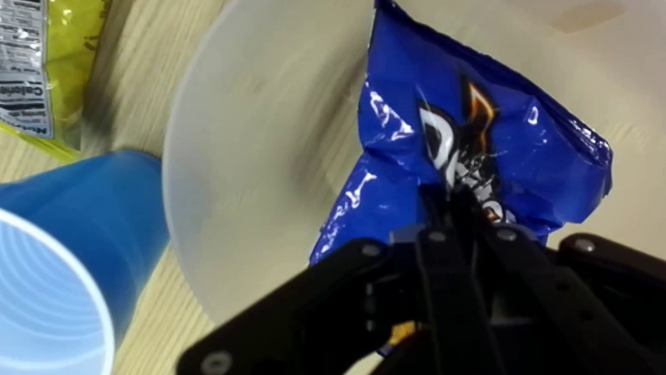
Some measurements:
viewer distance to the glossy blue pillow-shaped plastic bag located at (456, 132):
15.0cm.
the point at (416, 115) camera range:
15.2cm.
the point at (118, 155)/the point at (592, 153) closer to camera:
The point at (592, 153).
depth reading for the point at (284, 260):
26.1cm.
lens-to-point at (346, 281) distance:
10.9cm.
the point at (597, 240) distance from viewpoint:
11.8cm.
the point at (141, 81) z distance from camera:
25.4cm.
